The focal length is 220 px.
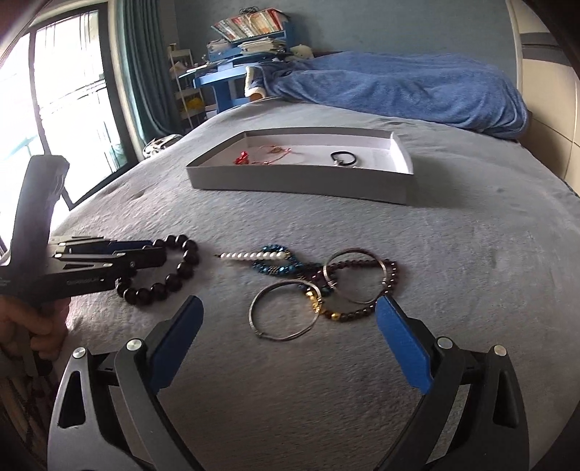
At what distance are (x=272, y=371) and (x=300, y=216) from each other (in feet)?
0.493

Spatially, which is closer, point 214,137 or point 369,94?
point 214,137

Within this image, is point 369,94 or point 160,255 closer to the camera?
point 160,255

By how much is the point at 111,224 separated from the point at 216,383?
296 millimetres

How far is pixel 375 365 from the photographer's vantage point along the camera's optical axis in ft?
0.339

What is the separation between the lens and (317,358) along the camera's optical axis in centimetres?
11.3

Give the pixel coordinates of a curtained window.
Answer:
[73, 91]

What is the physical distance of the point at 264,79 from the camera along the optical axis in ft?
2.977

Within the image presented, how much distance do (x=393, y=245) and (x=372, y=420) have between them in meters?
0.140

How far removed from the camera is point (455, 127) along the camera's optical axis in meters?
0.619

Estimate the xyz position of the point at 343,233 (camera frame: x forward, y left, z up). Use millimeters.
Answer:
(196, -50, 4)

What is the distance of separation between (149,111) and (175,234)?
1.958 meters

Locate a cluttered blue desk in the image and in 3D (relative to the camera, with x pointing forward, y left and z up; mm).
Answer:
[232,69], at (1230, 391, 1208)

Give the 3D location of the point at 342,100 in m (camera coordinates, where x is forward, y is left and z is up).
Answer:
(0.834, -0.246, 0.607)

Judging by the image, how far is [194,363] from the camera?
0.113 meters

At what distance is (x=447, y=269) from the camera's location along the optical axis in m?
0.147

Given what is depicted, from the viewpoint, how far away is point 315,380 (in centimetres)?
10.2

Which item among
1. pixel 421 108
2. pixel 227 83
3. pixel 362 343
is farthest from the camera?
pixel 227 83

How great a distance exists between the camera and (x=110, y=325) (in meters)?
0.131
